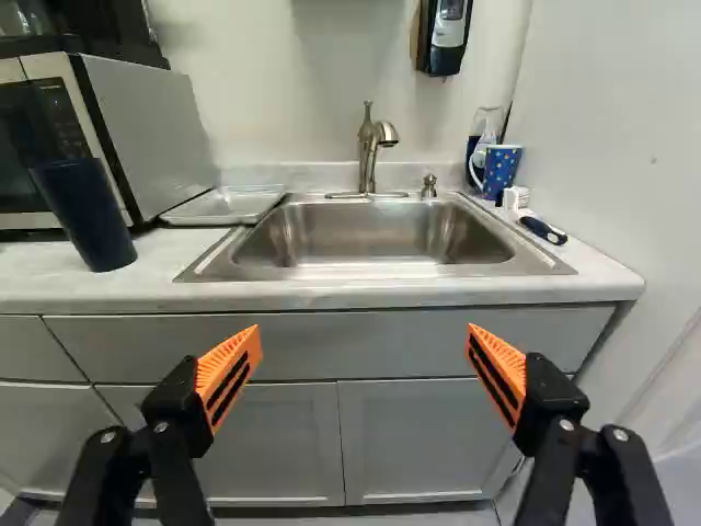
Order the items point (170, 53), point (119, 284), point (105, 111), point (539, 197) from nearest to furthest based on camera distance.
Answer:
point (119, 284), point (105, 111), point (539, 197), point (170, 53)

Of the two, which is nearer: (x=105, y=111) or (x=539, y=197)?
(x=105, y=111)

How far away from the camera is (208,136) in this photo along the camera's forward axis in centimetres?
80.4

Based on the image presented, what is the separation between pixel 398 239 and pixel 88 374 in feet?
2.469

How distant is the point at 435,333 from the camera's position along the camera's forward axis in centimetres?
41.8

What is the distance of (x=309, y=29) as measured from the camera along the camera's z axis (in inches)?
27.12

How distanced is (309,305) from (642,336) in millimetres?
505

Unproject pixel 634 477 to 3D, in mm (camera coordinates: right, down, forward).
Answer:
(93, 69, 83)

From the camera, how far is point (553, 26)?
561 mm

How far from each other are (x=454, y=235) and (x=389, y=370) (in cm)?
46.6

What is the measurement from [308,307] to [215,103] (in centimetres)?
75.9

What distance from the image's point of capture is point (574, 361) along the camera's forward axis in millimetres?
460

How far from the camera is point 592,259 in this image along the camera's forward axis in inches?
17.28

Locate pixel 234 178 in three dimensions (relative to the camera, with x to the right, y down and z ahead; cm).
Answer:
(-40.4, -30.9, 84.0)

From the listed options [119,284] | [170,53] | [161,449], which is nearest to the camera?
[161,449]

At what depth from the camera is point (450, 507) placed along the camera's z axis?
0.772 meters

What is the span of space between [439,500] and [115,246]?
986 mm

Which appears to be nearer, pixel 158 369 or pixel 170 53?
pixel 158 369

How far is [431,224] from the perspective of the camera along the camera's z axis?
789mm

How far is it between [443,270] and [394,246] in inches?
16.08

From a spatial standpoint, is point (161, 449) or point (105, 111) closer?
point (161, 449)

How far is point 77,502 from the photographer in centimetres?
7.7

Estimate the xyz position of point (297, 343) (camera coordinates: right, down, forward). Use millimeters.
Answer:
(-100, 112, 418)
